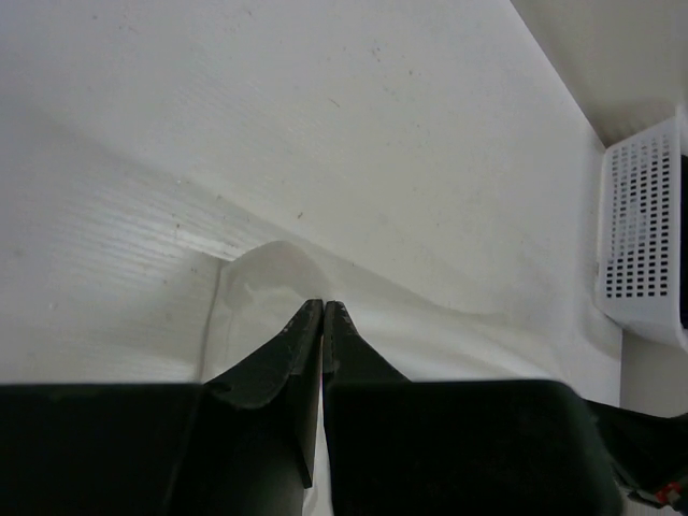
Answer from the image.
I'm wondering how far the surface at (230, 163) is from the surface at (627, 260).
[A] 15.7 in
[B] 10.2 in
[C] 24.0 in
[D] 6.7 in
-> [C] 24.0 in
What's the depth of the surface at (239, 414) in this frame?
[A] 1.7 in
[B] 3.1 in
-> [A] 1.7 in
what's the real distance the surface at (239, 414) to the surface at (404, 126)
[A] 27.5 in
[B] 13.0 in
-> [B] 13.0 in
Of the surface at (657, 257) and the surface at (109, 343), which has the smaller depth?
[A] the surface at (657, 257)
[B] the surface at (109, 343)
-> [B] the surface at (109, 343)
How far is the surface at (627, 260) from where the picture was taken?
[A] 23.7 in
[B] 40.0 in
[C] 14.1 in
-> [A] 23.7 in
depth of the surface at (230, 163)
[A] 9.2 in
[B] 4.9 in
[C] 2.6 in
[D] 1.4 in
-> [A] 9.2 in
If I drew a straight line from the surface at (100, 246) to the surface at (109, 343), how long would it be?
[A] 3.2 in
[B] 1.7 in
-> [B] 1.7 in
Is the surface at (404, 126) more in the foreground than the surface at (100, 246)?
[A] Yes
[B] No
-> [B] No
